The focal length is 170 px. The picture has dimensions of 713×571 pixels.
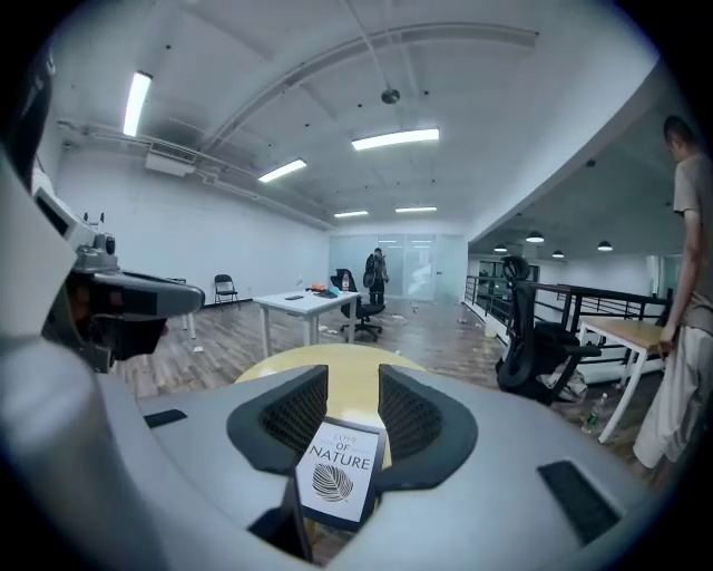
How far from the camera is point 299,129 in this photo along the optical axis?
8.260 feet

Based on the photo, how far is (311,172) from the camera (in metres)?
4.215

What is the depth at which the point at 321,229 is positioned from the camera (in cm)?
687.9

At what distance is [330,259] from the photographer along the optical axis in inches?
280.65

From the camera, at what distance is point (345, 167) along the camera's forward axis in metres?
4.007

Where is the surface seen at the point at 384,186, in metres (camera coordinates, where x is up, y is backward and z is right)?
(3.148, -5.032, 1.000)

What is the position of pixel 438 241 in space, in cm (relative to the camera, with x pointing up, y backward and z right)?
(146.5, -549.1, 296.2)

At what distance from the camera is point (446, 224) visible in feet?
17.530

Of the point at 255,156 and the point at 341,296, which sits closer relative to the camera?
the point at 341,296

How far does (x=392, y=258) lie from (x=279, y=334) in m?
4.841

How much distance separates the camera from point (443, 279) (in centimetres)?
543.6

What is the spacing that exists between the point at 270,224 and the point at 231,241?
1.372m

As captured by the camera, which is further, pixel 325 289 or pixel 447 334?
pixel 447 334

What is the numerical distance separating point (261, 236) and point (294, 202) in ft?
5.039

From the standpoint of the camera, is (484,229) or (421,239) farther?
(421,239)

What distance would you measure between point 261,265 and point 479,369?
535.3 centimetres

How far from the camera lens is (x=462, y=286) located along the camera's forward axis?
5.187 m

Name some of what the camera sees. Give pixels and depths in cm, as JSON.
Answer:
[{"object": "table", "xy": [344, 367], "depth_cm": 55.1}]
